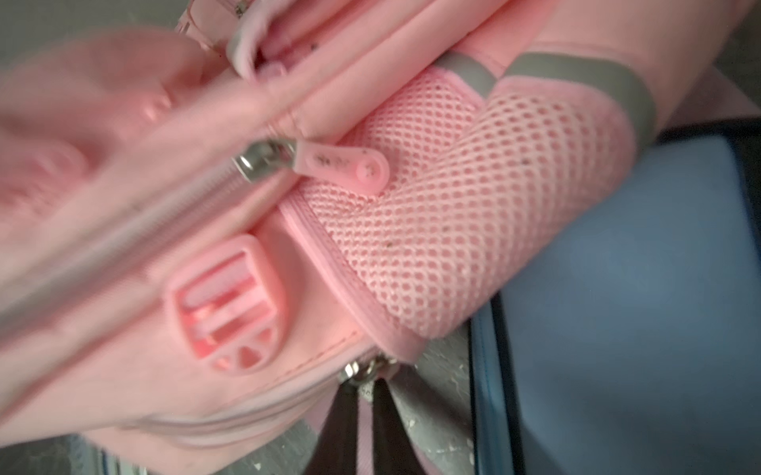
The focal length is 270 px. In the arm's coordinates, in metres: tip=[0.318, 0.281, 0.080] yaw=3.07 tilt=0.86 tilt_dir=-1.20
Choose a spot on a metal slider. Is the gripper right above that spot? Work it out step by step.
Metal slider: pixel (362, 371)
Where the gripper would land: (417, 361)
Offset right in the image ≈ 0.005 m (measured parallel to the ground, though from here the point appears left of the landing spot)
Offset up in the image ≈ 0.006 m (measured parallel to the ground, though from here the point appears below the landing spot)
Image right, in the arm's axes = (cos(yaw), sin(yaw)) = (cos(3.07), sin(3.07)) = (-0.997, 0.072)
Image up, in the arm's axes = (-sin(yaw), cos(yaw)) = (-0.072, -0.997)
Move = offset right · image right + offset up · image up = 0.005 · (-0.997, 0.072) + 0.006 · (-0.072, -0.997) = (-0.005, -0.006) m
Target = tip + move = (0.318, 0.281) + (-0.005, -0.006) = (0.313, 0.275) m
Distance to move = √((-0.005)² + (-0.006)²) = 0.008 m
Lined up (within 0.02 m)? 0.008 < 0.02, so yes
